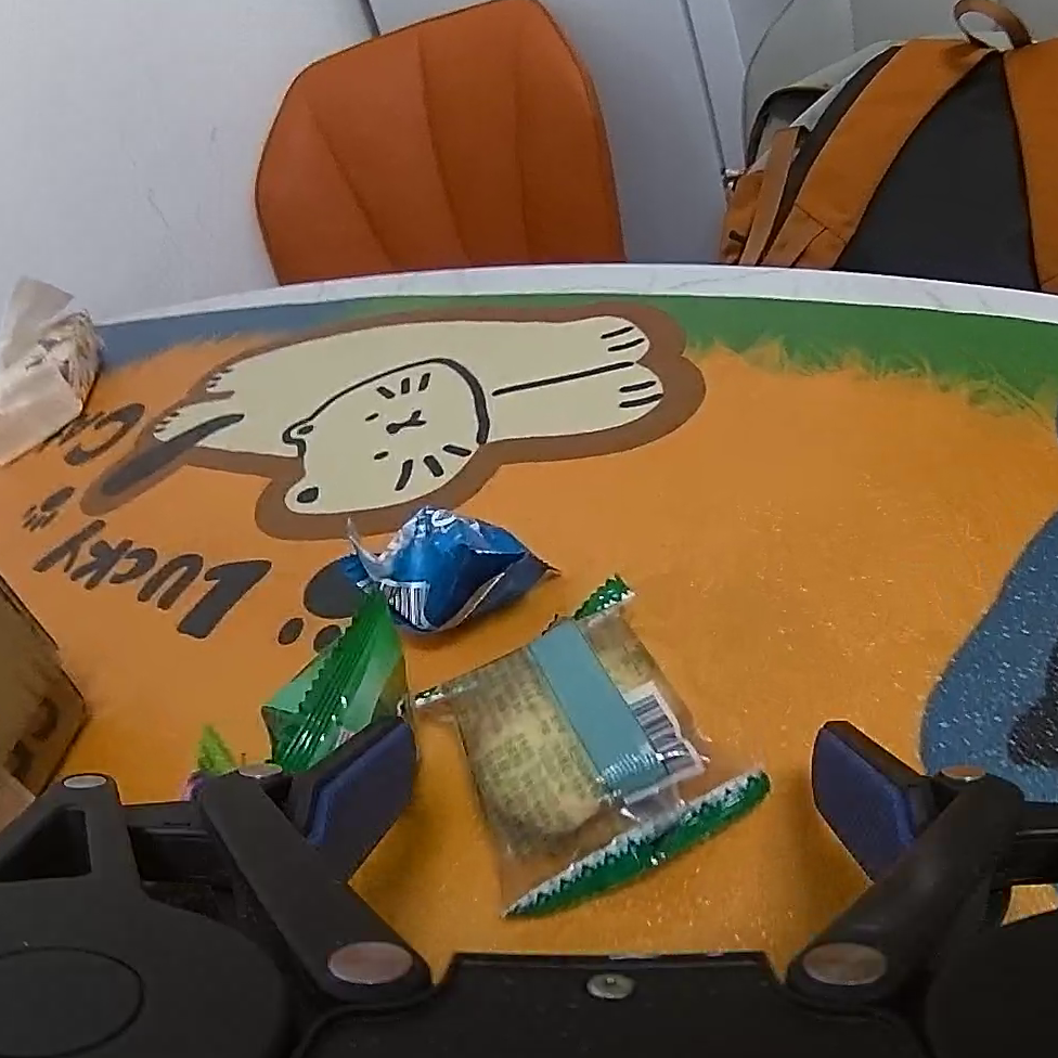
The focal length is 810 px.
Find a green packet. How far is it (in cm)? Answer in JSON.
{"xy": [595, 772], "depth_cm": 16.3}
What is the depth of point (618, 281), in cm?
39.9
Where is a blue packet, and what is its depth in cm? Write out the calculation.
Pixel: (444, 567)
Opposite edges: (427, 507), (466, 621)
Span in pixels = sqrt((466 - 427)**2 + (621 - 507)**2) = 120 px
True span ~ 3.4 cm
Depth = focal length * true span / span in pixels = 810 * 3.4 / 120 = 22.9 cm
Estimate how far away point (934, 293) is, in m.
0.32
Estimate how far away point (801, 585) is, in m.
0.22
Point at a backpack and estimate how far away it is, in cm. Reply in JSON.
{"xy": [951, 160], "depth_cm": 51.1}
